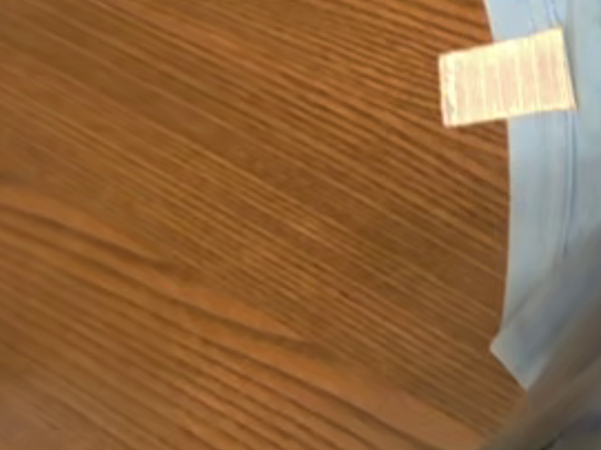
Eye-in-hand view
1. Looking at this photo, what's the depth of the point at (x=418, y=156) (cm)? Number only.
26.3
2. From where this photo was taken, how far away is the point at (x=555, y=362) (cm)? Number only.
23.0
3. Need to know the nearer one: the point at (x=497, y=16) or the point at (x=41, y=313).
point at (x=497, y=16)
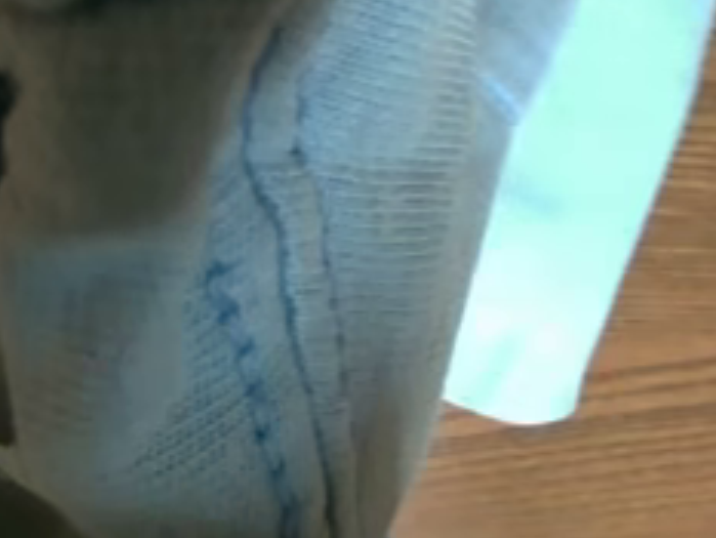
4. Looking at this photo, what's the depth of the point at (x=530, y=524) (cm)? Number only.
36.9
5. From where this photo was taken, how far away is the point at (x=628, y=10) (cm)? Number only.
20.1
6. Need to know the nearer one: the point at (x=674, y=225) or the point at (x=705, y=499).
point at (x=674, y=225)
